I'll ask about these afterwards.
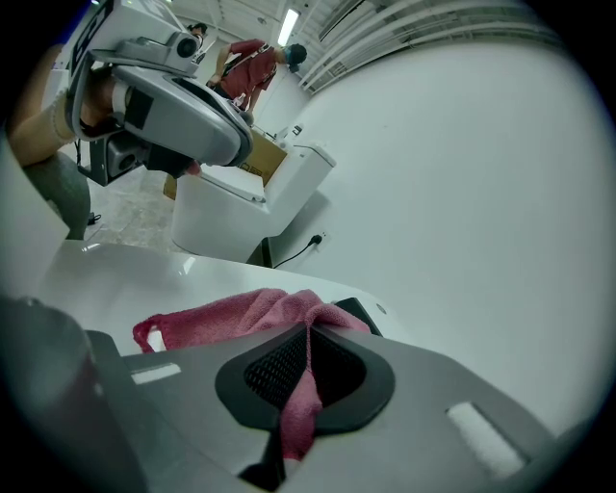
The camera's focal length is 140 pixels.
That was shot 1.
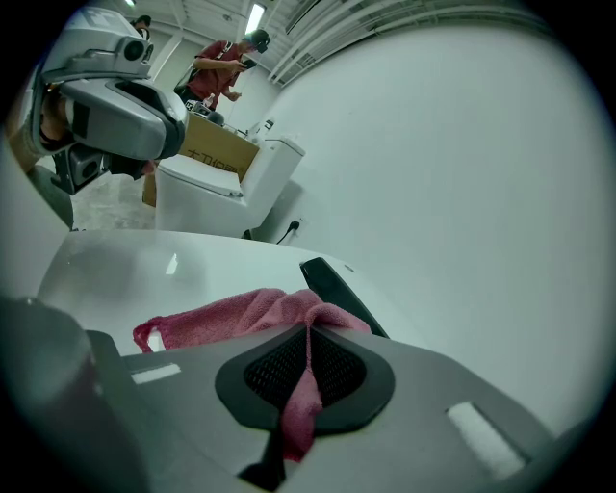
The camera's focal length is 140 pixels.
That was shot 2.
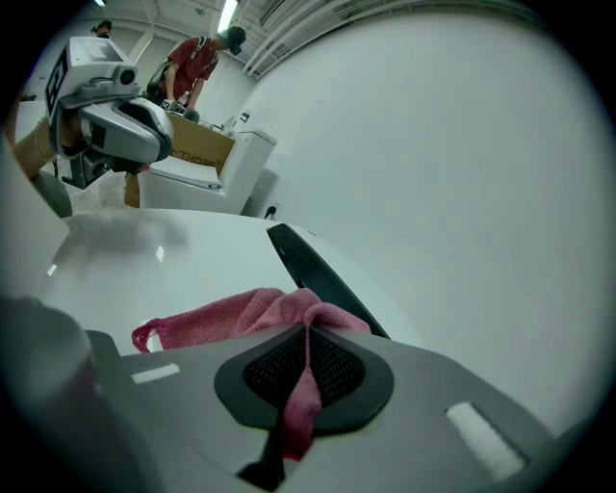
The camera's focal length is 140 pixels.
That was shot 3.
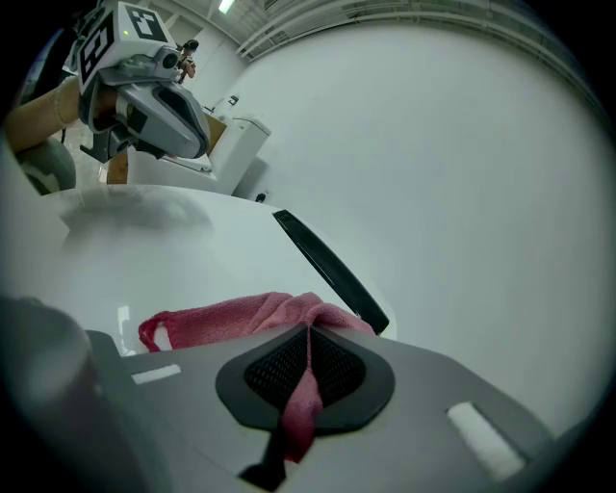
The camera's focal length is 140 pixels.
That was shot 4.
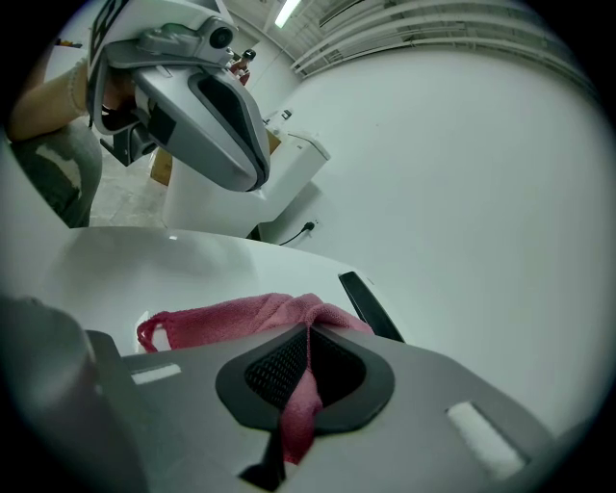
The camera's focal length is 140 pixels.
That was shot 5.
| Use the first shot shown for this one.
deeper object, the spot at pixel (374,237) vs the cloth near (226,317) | spot at pixel (374,237) |
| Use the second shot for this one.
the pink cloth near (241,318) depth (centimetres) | 11.0 |
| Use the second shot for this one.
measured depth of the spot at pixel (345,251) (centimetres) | 45.3 |
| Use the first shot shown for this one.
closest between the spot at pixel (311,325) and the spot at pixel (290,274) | spot at pixel (311,325) |
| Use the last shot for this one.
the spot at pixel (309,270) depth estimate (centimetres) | 21.0 |
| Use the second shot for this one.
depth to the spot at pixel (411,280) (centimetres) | 29.2 |
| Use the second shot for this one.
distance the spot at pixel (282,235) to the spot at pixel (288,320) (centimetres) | 62.8 |
